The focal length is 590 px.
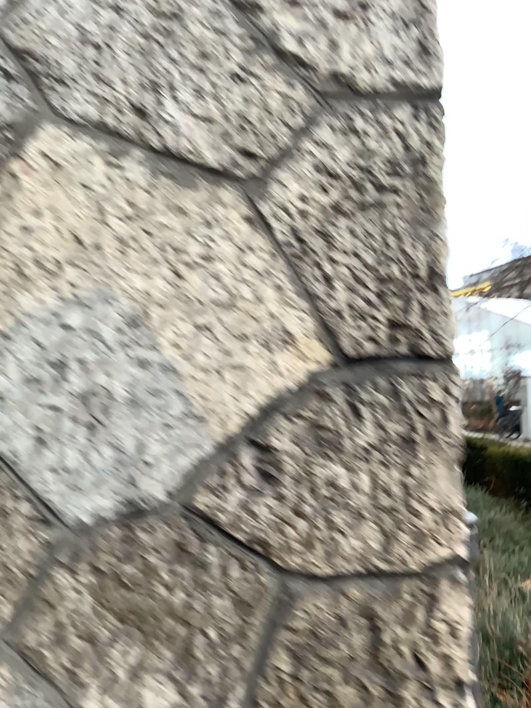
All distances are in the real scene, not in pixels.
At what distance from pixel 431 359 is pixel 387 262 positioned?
17cm

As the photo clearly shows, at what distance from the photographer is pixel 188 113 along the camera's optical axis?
0.93 metres

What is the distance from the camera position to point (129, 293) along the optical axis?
90 centimetres

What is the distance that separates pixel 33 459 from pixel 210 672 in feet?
1.33

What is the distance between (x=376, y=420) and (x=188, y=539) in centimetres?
33

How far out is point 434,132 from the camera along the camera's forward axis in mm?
924

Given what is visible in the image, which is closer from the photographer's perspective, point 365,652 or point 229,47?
point 365,652

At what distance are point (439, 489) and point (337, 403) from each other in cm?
20

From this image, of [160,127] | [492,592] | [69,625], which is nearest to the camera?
[69,625]

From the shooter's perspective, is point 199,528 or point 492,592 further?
point 492,592

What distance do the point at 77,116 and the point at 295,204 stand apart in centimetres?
37

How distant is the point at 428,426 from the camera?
0.90 meters

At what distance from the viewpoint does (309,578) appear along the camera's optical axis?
2.86 feet

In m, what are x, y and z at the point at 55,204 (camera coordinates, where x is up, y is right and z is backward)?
(0.22, -0.32, -0.92)

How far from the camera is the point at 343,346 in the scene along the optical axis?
2.98 feet

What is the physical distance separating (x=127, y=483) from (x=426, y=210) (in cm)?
63

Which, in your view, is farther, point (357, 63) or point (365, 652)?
point (357, 63)

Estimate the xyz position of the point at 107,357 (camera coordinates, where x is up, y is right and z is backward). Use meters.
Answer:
(-0.02, -0.24, -0.89)

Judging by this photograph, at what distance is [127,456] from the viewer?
88 centimetres

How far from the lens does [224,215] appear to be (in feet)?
3.01

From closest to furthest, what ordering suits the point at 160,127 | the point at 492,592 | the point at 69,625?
the point at 69,625 < the point at 160,127 < the point at 492,592

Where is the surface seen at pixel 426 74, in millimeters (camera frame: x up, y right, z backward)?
(436, 259, -949)

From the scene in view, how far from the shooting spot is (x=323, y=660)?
861 mm
